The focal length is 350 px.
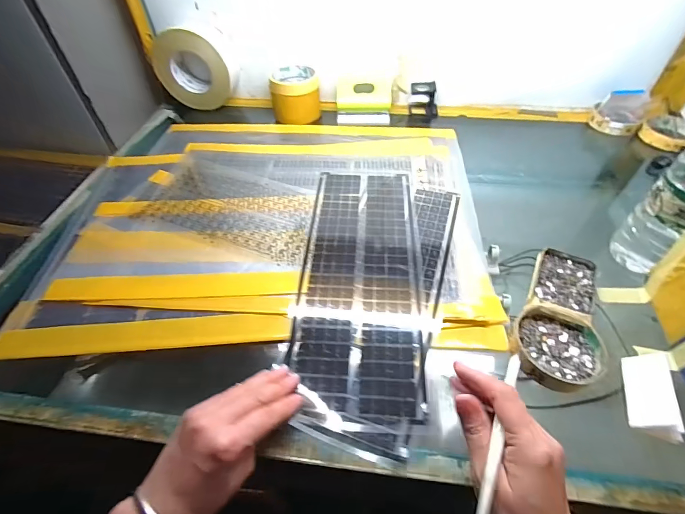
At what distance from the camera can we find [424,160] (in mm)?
573

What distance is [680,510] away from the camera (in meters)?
0.277

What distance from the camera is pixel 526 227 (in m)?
0.871

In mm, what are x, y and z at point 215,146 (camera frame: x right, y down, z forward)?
(-223, -194, 620)

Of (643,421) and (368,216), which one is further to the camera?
(368,216)

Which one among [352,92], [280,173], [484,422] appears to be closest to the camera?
[484,422]

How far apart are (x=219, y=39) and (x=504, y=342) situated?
0.701 m

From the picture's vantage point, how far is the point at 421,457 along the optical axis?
0.301 m

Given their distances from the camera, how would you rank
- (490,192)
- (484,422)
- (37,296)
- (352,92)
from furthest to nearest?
(490,192) > (352,92) > (37,296) > (484,422)

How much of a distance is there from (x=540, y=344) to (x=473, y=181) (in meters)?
0.567

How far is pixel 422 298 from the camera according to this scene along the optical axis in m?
0.390

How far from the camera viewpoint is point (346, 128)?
0.665 meters

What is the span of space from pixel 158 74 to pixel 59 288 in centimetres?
48.1

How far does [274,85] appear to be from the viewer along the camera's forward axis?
0.644 meters

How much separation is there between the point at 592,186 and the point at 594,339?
0.606m

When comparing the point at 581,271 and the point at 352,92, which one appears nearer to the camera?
the point at 581,271

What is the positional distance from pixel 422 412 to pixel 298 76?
2.053ft

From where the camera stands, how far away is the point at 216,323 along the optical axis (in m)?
0.403

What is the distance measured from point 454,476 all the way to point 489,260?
387 millimetres

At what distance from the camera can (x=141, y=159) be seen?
1.923ft

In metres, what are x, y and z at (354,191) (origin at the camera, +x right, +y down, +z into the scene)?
(0.018, -0.097, 0.525)

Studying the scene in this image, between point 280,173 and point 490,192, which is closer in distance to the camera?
point 280,173

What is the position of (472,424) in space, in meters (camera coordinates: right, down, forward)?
(0.098, 0.125, 0.265)
